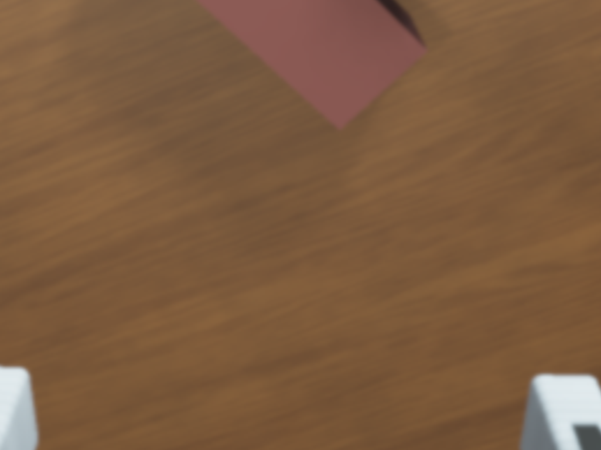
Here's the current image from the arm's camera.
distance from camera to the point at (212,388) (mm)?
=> 432 millimetres
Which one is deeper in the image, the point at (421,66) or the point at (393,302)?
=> the point at (393,302)
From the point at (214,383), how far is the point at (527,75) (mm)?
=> 198 millimetres
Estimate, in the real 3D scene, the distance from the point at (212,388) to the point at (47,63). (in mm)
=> 172 millimetres
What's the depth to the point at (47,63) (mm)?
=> 345 millimetres
